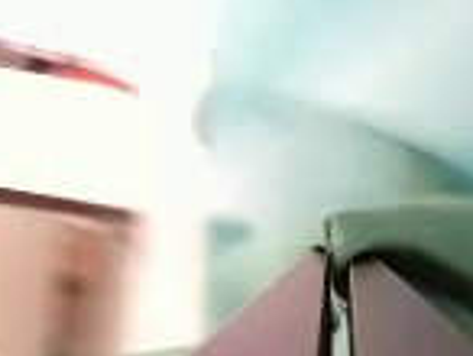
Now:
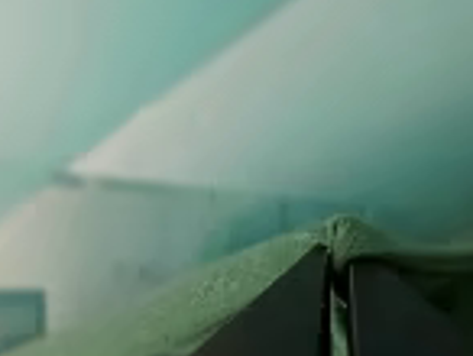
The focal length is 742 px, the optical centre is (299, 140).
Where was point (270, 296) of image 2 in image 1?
on the gripper
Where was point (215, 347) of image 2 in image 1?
on the gripper
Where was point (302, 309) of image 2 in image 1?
on the gripper
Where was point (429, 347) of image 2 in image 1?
on the gripper
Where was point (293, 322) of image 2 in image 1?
on the gripper
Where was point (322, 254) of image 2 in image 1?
on the gripper
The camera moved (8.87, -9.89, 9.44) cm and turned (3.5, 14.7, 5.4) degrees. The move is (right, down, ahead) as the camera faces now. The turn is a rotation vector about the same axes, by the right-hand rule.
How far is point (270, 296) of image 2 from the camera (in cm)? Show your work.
In image 1: it moves with the camera, so can't triangulate
Depth by eye ≈ 13.3 cm
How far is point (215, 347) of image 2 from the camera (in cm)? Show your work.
In image 1: it moves with the camera, so can't triangulate
Depth by eye ≈ 11.3 cm
